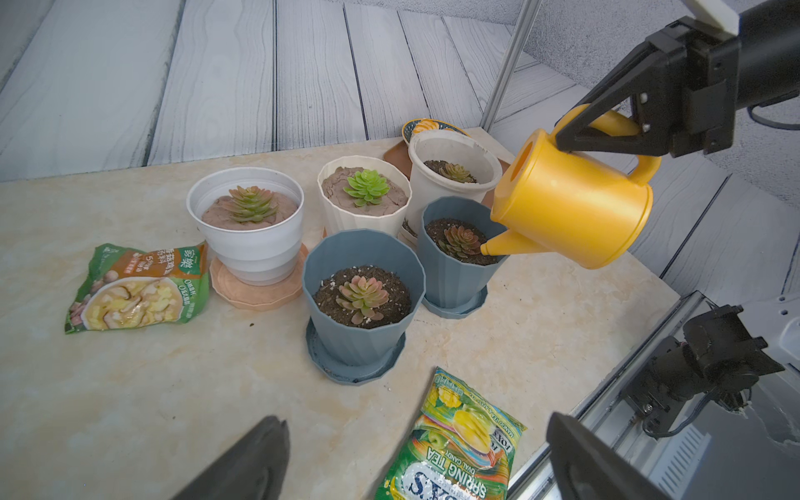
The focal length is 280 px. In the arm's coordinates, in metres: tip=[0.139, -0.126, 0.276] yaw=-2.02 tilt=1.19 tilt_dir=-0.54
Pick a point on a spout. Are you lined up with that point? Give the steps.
Spout: at (506, 242)
Where the gripper would land if lowered straight down: (352, 492)
Offset right in the picture ~ 0.139 m
Offset up in the picture ~ 0.209 m
Picture right, in the arm's axes = (cos(yaw), sin(yaw)) = (cos(-2.02), sin(-2.02)) = (-0.434, -0.901)
Picture up, in the arm's axes = (-sin(yaw), cos(yaw)) = (0.901, -0.434)
Move = offset right * picture right + offset up * picture up = 0.139 * (-0.434, -0.901) + 0.209 * (0.901, -0.434) = (0.128, -0.216) m
Goal = tip + move = (0.139, -0.126) + (0.128, -0.216) = (0.267, -0.342) m
Distance to move = sqrt(0.128**2 + (-0.216)**2) = 0.251 m
Lined up (within 0.02 m)? 0.251 >= 0.02, so no
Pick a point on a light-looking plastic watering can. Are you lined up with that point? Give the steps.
Light-looking plastic watering can: at (572, 203)
Where the gripper would land if lowered straight down: (352, 492)
Offset right in the picture ~ 0.156 m
Offset up in the picture ~ 0.181 m
Picture right, in the arm's axes = (cos(yaw), sin(yaw)) = (cos(-2.02), sin(-2.02)) = (-0.434, -0.901)
Picture up, in the arm's axes = (-sin(yaw), cos(yaw)) = (0.901, -0.434)
Move = offset right * picture right + offset up * picture up = 0.156 * (-0.434, -0.901) + 0.181 * (0.901, -0.434) = (0.095, -0.219) m
Goal = tip + move = (0.139, -0.126) + (0.095, -0.219) = (0.234, -0.345) m
Distance to move = sqrt(0.095**2 + (-0.219)**2) = 0.239 m
Lined up (within 0.02 m)? 0.239 >= 0.02, so no
